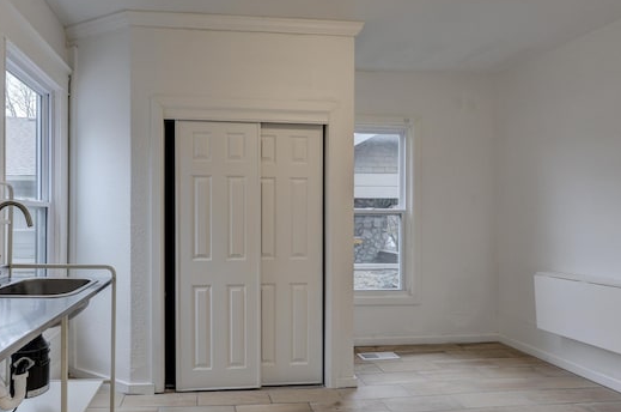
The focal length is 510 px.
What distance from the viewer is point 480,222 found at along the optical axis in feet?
16.0

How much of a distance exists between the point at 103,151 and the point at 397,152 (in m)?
2.68

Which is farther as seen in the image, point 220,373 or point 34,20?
point 220,373

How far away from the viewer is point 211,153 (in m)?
3.42

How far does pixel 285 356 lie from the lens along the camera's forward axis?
141 inches

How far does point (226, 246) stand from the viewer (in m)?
3.45

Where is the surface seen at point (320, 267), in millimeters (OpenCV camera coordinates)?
(66, 438, 3617)

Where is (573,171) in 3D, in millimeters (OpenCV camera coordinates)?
(2035, -265, 4015)

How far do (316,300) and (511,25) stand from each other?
2.40m

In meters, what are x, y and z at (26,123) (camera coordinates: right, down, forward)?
(-1.79, -0.52, 3.11)

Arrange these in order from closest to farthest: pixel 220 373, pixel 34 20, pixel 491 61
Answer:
pixel 34 20, pixel 220 373, pixel 491 61

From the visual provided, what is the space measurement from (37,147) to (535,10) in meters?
3.41

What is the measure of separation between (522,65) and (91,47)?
11.8 feet

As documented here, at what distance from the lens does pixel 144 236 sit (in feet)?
11.0

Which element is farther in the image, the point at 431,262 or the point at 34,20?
the point at 431,262

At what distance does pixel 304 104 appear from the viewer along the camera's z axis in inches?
139

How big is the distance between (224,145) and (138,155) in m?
0.58

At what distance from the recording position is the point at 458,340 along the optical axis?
484 cm

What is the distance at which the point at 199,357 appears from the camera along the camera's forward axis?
3.43 metres

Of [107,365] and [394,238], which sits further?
[394,238]

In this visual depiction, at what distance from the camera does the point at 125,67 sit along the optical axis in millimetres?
3353

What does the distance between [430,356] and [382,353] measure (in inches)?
15.8

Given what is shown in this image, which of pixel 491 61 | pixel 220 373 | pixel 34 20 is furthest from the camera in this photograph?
pixel 491 61
